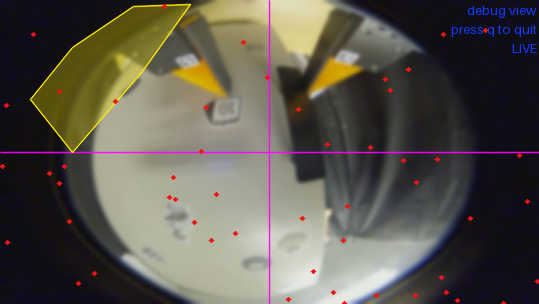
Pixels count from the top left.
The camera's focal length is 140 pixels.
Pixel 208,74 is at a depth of 9.6 centimetres.
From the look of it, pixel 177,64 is 6.4 centimetres from the camera.
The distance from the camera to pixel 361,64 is 6.4 centimetres.
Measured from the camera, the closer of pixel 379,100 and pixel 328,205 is pixel 379,100.
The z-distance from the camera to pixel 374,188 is 56.2 centimetres.
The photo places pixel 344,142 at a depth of 71.3 centimetres.
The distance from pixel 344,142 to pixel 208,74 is 79.7 centimetres.
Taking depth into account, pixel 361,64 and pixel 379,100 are 73.8 centimetres apart.
